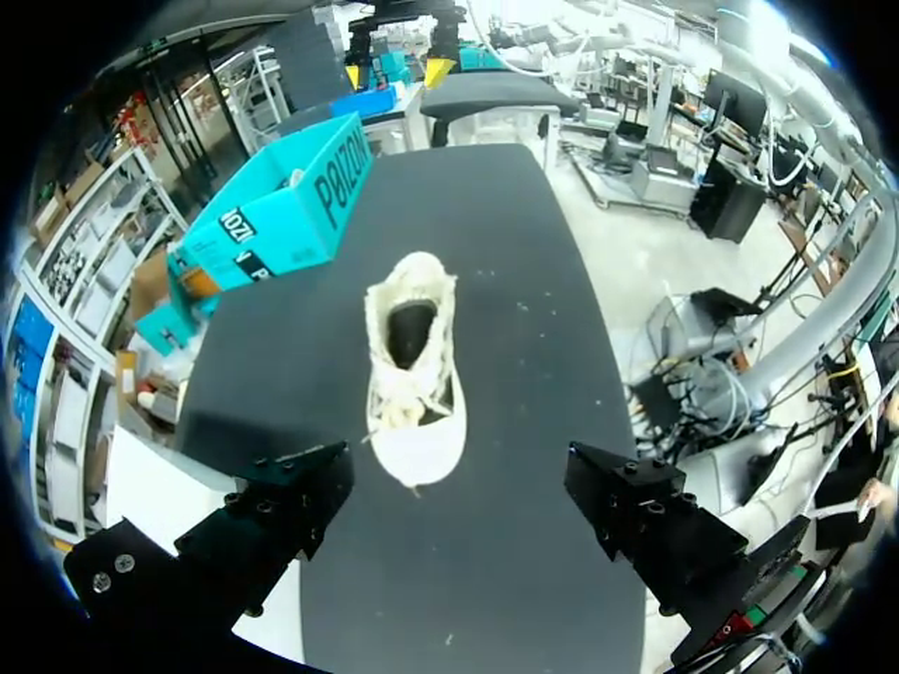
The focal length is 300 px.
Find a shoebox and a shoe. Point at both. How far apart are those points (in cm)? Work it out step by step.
Shoebox: pixel (267, 225), depth ≈ 36.3 cm
Shoe: pixel (416, 420), depth ≈ 24.5 cm
Gap in the image plane ≈ 36.0 cm
Depth gap = 36.3 - 24.5 = 11.8 cm
Straight-line distance = √(gap in the image plane² + depth gap²) = √(36.0² + 11.8²) = 37.9 cm
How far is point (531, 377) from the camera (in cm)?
32.0
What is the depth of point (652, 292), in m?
1.244
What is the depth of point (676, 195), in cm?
139.4
